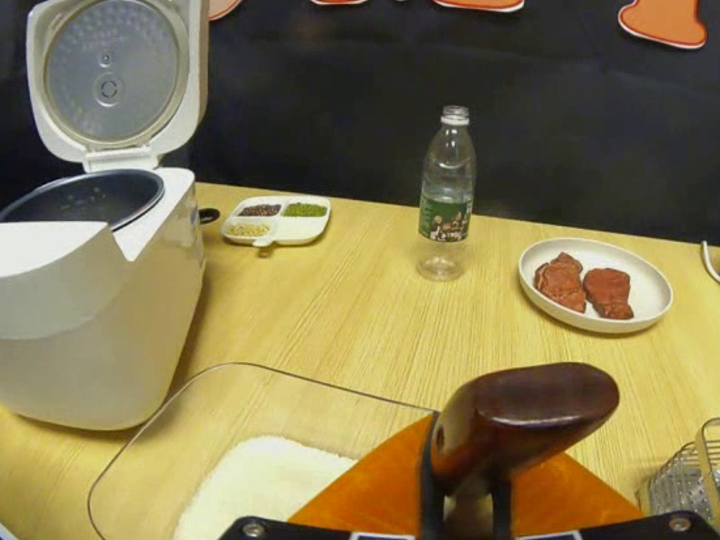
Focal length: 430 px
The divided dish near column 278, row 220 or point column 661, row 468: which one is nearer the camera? Point column 661, row 468 is closest.
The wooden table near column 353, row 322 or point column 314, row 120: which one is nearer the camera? The wooden table near column 353, row 322 is closest.
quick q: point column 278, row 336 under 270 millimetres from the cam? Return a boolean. false
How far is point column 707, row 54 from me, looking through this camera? It's about 40.5 centimetres away.
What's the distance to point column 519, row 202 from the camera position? Looks like 66.7 centimetres.
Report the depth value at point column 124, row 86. About 36.5 centimetres from the camera.
